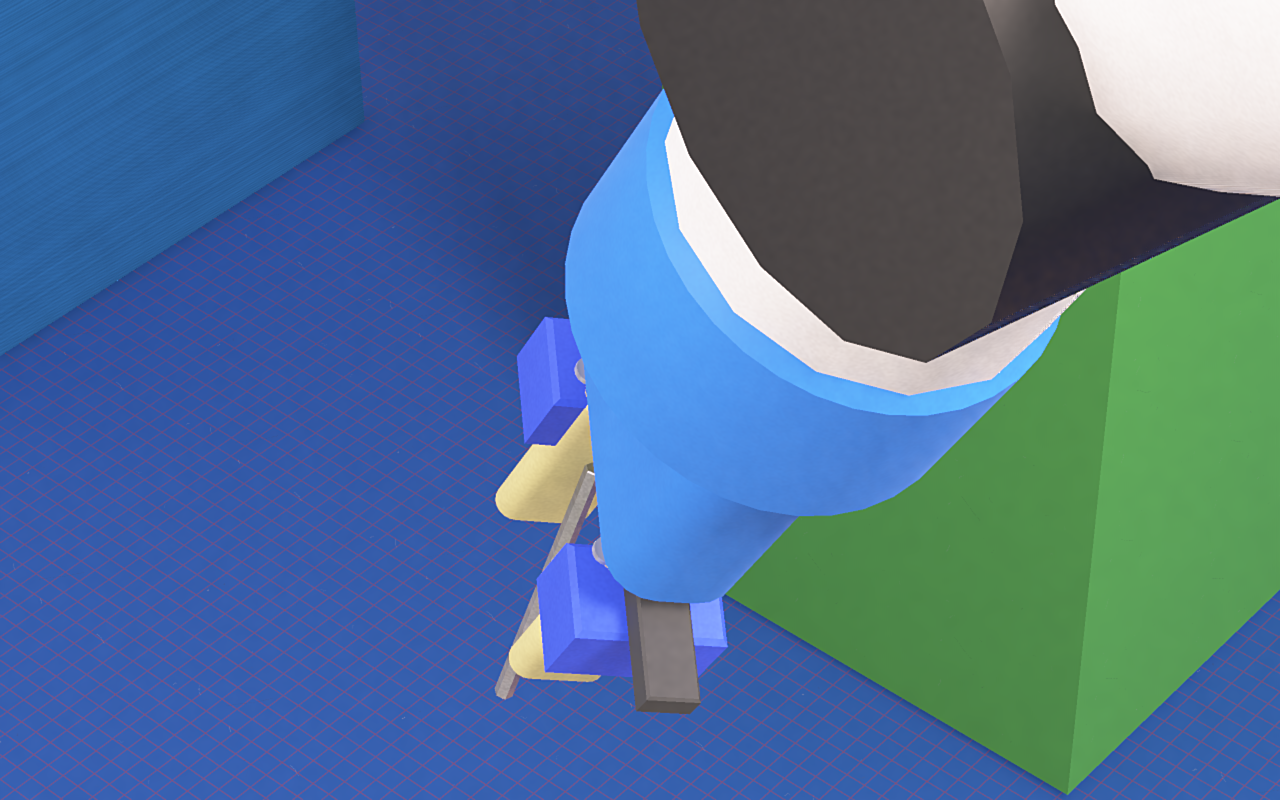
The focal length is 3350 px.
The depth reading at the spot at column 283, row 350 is 2.19 meters.
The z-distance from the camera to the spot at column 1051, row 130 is 0.39 meters.
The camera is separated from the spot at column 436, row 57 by 2.44 meters.
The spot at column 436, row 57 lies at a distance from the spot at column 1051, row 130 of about 2.07 meters.
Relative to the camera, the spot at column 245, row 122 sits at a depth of 2.27 meters.
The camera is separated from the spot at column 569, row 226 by 2.28 meters.
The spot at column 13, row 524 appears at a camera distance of 2.06 meters.
